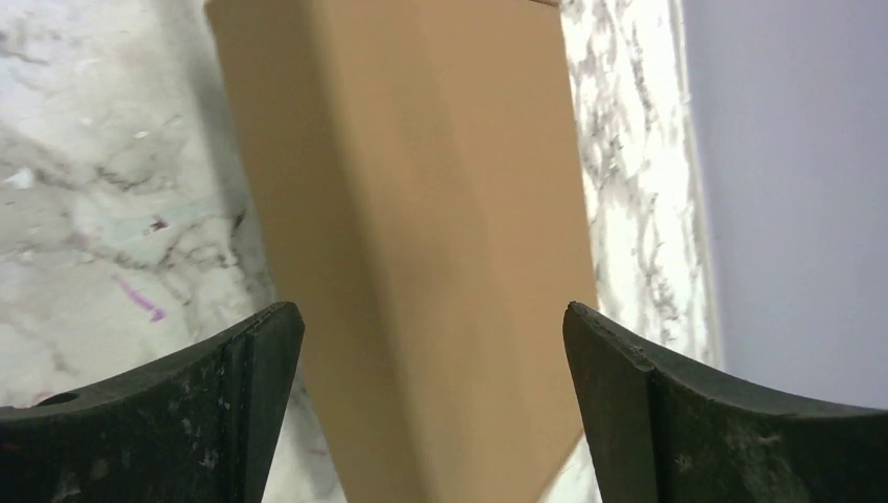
Question: Is the gripper going to be short of the cardboard at (399, 96) even after moving 8 cm in the direction it points?
Answer: Nope

Question: Can you confirm the cardboard at (399, 96) lies to the right of the end effector?
Answer: Nope

